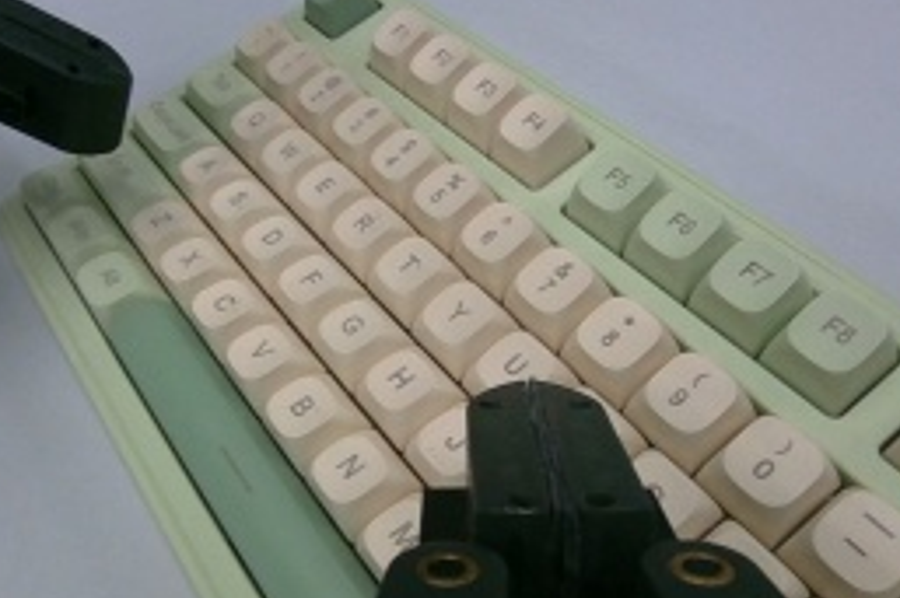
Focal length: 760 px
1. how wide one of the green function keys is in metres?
0.019 meters
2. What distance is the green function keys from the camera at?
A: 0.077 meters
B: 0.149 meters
B
